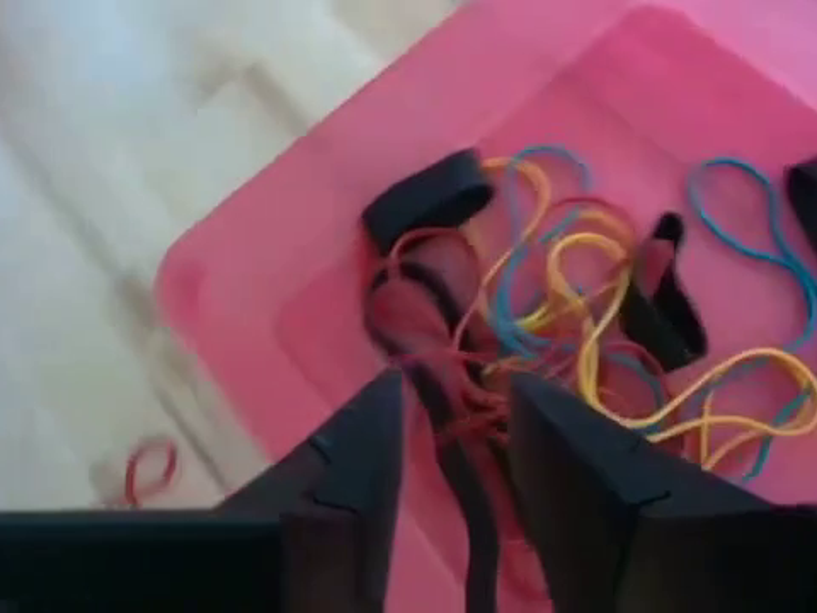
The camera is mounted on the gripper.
I need the offset from my fingertips to the pink bin near (678, 84) along my own left/right, up/down and forward/back axes. Report lengths in metres.
right by 0.106m, up by 0.062m, forward by 0.165m

